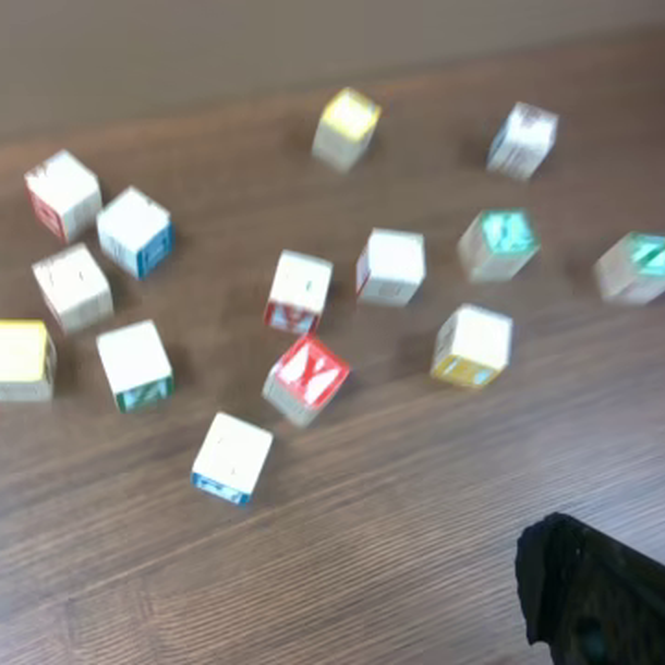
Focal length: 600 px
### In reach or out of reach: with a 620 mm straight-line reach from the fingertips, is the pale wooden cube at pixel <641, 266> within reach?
Yes

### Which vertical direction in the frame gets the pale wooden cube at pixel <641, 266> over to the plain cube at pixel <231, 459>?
Down

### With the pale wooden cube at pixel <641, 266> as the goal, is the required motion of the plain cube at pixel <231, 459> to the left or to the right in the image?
Right

